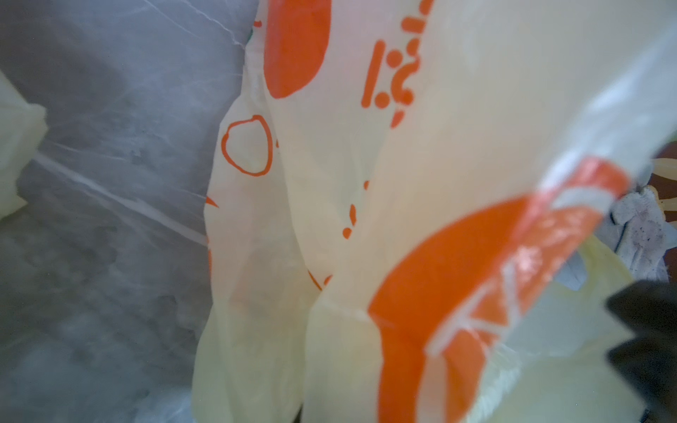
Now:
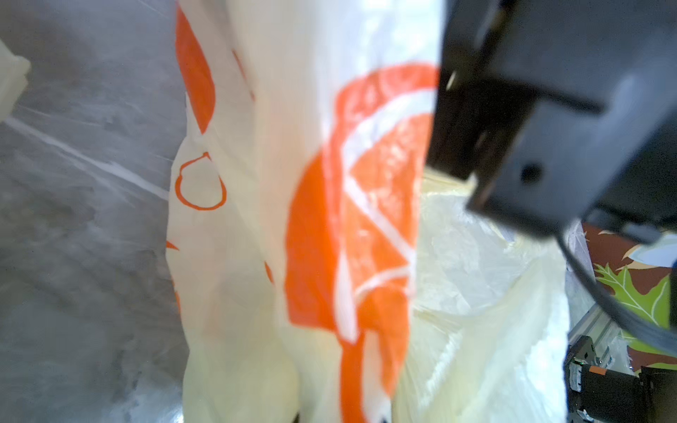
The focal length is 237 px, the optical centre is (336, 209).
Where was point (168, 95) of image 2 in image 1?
[198, 123]
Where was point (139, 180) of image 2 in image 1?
[163, 218]
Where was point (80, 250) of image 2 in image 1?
[100, 296]
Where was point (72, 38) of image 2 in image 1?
[105, 67]
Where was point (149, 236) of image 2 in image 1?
[170, 280]
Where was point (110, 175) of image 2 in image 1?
[135, 214]
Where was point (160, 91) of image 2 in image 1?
[190, 119]
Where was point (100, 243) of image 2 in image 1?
[120, 289]
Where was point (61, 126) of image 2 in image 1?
[89, 162]
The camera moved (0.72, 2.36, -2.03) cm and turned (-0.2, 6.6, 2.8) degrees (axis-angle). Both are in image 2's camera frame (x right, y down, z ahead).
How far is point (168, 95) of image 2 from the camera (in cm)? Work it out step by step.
Same point in image 1: (198, 123)
Lens distortion: small, but non-square pixels can throw off triangulation
Estimated depth ≈ 14.5 cm
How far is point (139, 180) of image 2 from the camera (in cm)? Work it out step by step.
Same point in image 1: (163, 218)
Lens distortion: small
Corrected for the turn = (163, 218) rotated by (0.2, -6.6, -2.8) degrees = (118, 228)
Disparity in y = 228 - 180 = 48 px
Pixels from centre = 228 - 209 = 19 px
Depth = (focal length × move down - pixels from centre × move ahead) / disparity = (237 × 2.36 - 19 × (-2.03)) / 48 = (559.32 - (-38.57)) / 48 = 597.89 / 48 = 12.5 cm
